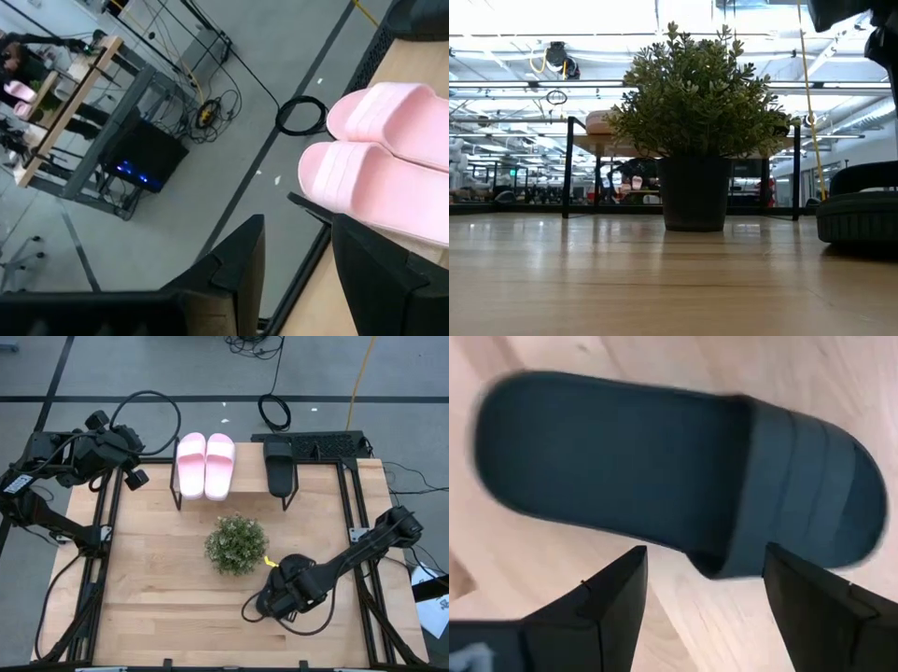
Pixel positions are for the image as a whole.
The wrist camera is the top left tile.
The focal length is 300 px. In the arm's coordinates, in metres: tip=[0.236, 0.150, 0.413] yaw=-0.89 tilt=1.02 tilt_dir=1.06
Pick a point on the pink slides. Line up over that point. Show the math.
Pink slides: at (415, 159)
Where the gripper would land: (414, 309)
Offset right in the image ~ 0.040 m
Offset up in the image ~ 0.158 m
Image right, in the arm's axes = (cos(yaw), sin(yaw)) = (cos(-0.89), sin(-0.89)) = (0.629, -0.777)
Image up, in the arm's axes = (-sin(yaw), cos(yaw)) = (0.777, 0.629)
Move = offset right * image right + offset up * image up = 0.040 * (0.629, -0.777) + 0.158 * (0.777, 0.629) = (0.148, 0.068) m
Target = tip + move = (0.236, 0.150) + (0.148, 0.068) = (0.384, 0.218) m
Distance to move = sqrt(0.148**2 + 0.068**2) = 0.163 m
Lined up already (within 0.02 m)? 0.163 >= 0.02, so no
